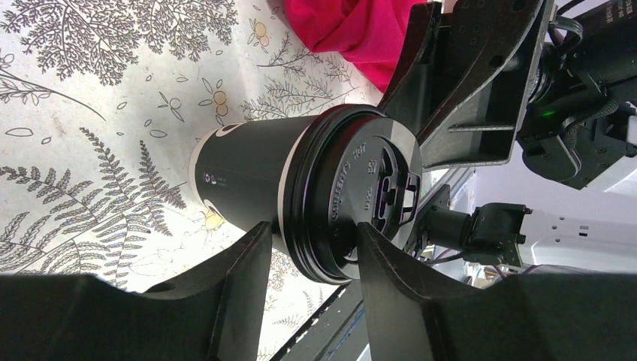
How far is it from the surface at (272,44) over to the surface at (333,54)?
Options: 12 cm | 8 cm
8 cm
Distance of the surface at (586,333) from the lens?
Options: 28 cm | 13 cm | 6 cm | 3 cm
3 cm
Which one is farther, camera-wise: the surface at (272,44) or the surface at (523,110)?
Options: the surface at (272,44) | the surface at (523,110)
the surface at (272,44)
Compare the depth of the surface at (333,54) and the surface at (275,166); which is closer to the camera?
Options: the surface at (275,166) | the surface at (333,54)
the surface at (275,166)
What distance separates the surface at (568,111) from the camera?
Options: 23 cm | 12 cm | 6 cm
23 cm
